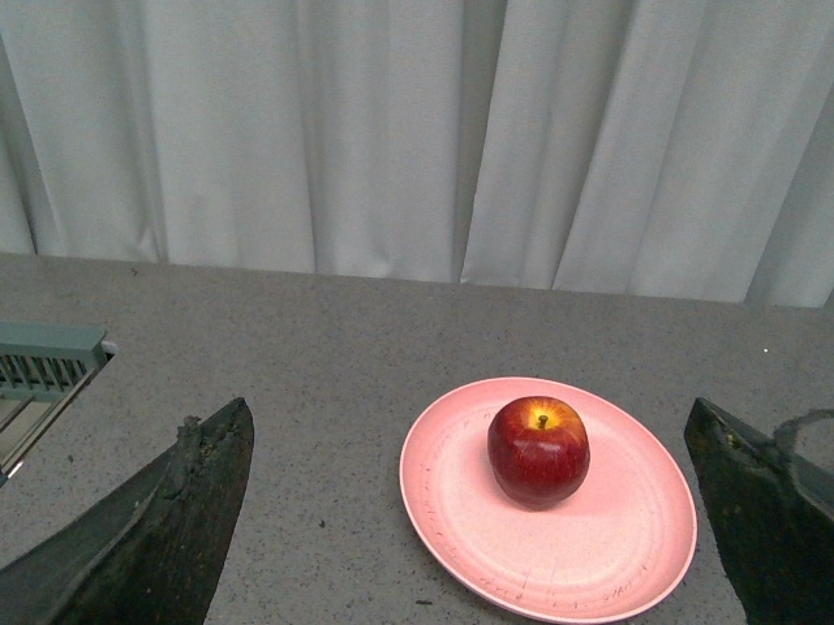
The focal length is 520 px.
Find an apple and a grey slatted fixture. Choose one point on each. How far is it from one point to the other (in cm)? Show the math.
Apple: at (540, 451), depth ≈ 37.2 cm
Grey slatted fixture: at (44, 363), depth ≈ 57.6 cm
Difference across the image ≈ 50.6 cm
Depth difference = 57.6 - 37.2 = 20.4 cm
Straight-line distance = sqrt(difference across the image^2 + depth difference^2) = sqrt(50.6^2 + 20.4^2) = 54.6 cm
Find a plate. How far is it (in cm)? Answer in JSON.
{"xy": [614, 547], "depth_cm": 38.1}
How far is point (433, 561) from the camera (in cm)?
37.2
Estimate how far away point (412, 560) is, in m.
0.372
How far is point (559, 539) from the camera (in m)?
0.385
